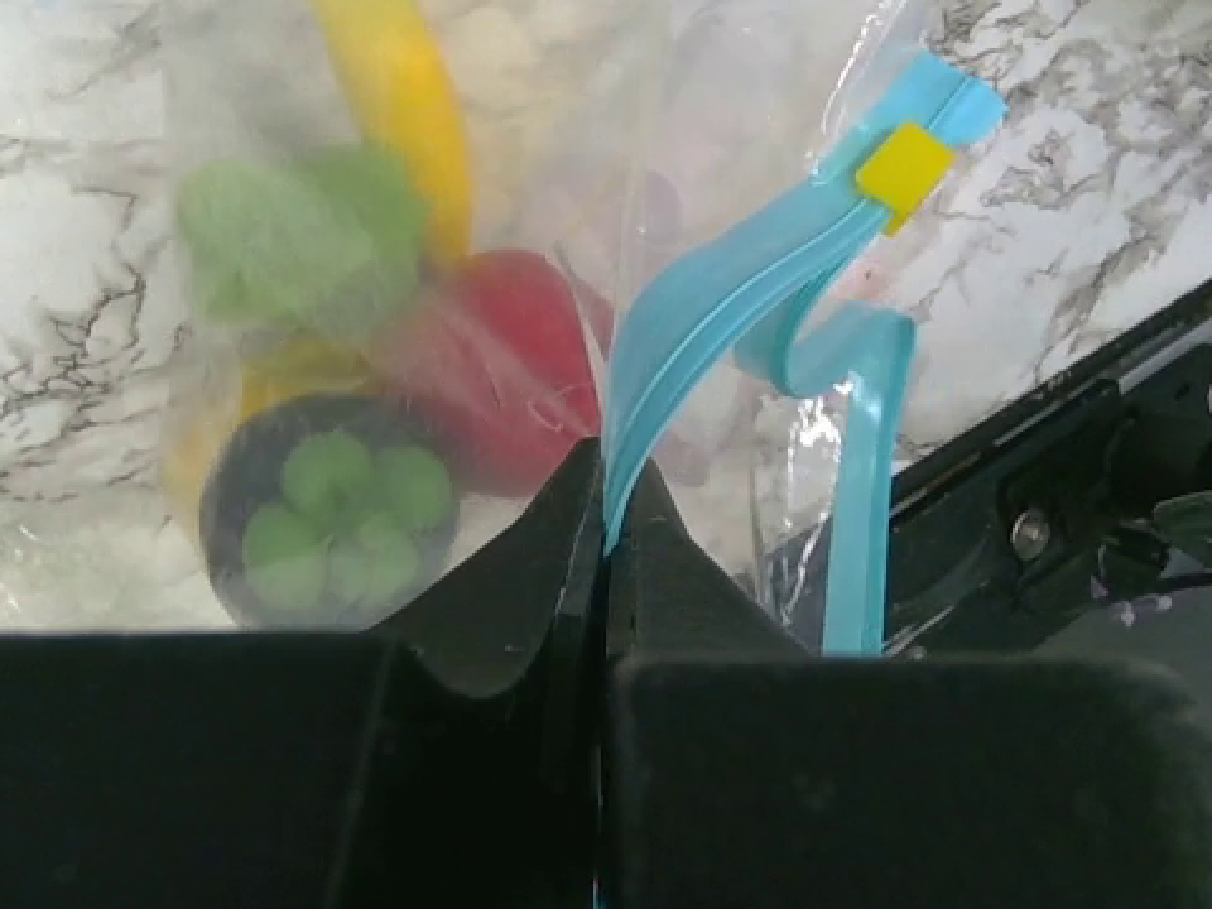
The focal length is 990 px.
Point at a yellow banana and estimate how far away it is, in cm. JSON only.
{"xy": [390, 69], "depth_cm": 32.6}
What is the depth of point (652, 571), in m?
0.095
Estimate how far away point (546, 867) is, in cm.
6.7
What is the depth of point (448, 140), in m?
0.331
